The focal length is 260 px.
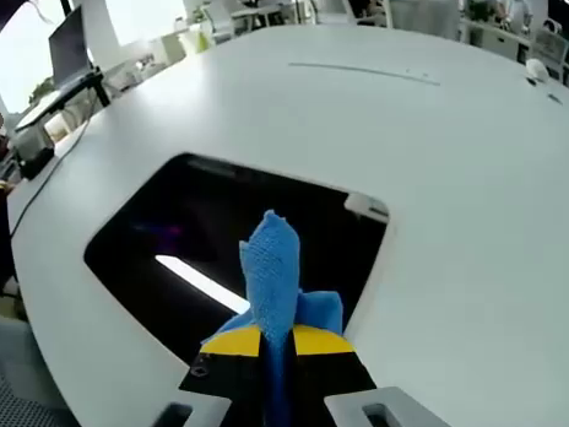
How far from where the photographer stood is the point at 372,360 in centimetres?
11.8

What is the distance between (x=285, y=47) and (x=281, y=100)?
0.377 m

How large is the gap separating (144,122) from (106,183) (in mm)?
162

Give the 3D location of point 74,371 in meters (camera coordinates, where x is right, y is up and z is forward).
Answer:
(-0.154, -0.120, 0.117)

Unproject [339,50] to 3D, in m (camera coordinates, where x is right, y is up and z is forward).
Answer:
(0.132, 0.370, 0.501)

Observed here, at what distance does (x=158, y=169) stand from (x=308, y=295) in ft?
0.727

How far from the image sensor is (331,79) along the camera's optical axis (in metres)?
0.372

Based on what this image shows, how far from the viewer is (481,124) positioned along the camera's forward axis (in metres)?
0.251

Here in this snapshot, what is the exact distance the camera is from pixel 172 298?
0.153 metres

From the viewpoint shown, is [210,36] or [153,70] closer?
[210,36]

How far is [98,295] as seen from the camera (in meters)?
0.163

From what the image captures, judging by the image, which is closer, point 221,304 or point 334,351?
point 334,351

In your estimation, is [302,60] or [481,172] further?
[302,60]

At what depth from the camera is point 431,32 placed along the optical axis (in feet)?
3.731

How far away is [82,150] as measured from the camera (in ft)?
1.216

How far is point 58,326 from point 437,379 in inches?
11.06

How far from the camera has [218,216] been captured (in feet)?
0.645

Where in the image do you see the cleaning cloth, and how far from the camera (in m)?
(274, 273), 0.110 m
